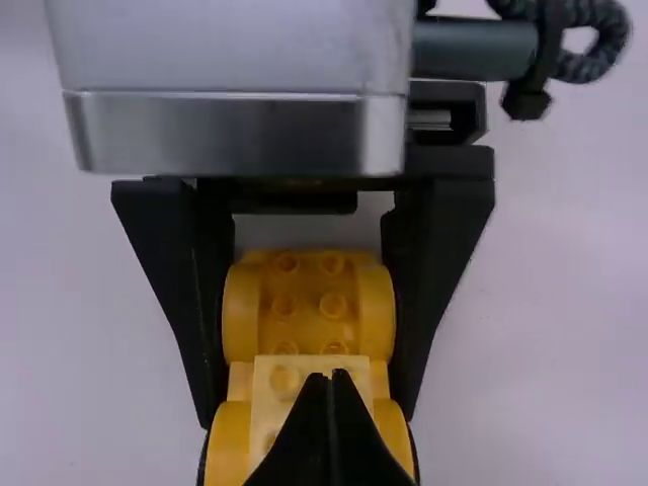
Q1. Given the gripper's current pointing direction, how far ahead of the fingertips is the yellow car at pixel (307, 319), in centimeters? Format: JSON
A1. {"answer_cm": 3.2}

